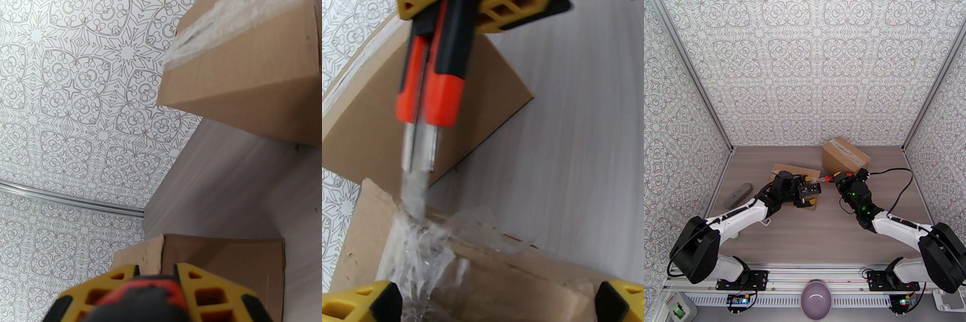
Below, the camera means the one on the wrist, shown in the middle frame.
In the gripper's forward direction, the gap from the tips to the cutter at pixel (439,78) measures 0.042 m.
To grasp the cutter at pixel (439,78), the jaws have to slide left.
